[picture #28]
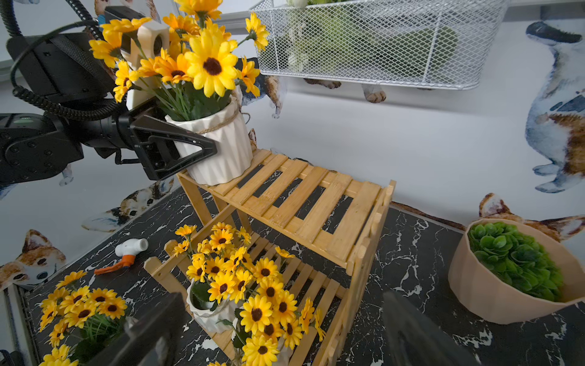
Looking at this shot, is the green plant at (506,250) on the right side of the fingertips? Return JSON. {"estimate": true}
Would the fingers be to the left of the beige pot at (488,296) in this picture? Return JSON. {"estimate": true}
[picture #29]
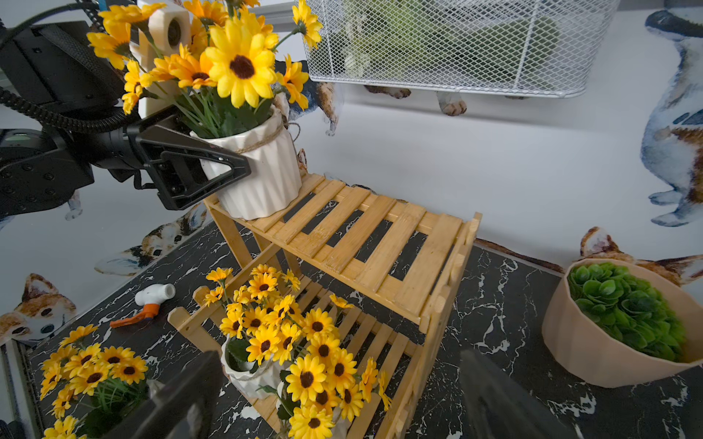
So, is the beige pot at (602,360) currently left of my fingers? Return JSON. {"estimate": false}
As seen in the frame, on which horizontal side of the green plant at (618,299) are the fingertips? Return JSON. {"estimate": "left"}
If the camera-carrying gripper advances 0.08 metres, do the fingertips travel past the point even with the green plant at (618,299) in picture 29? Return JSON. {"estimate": false}
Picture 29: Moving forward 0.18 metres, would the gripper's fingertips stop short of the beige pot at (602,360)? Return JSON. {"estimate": false}
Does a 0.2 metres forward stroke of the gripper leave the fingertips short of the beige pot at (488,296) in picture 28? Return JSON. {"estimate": false}
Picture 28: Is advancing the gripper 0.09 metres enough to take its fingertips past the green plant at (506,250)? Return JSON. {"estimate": false}
